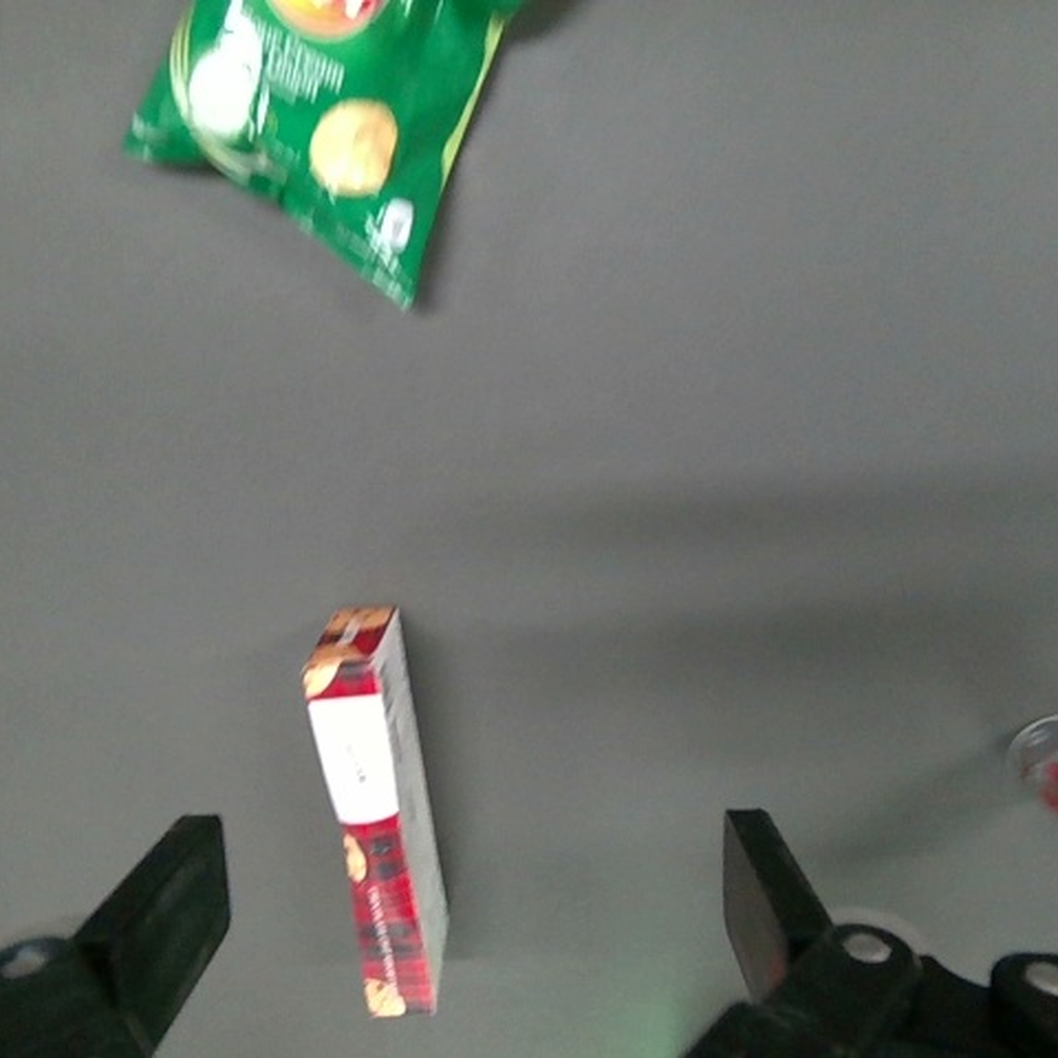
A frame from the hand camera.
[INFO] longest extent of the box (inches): 10.1
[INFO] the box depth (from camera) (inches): 19.0
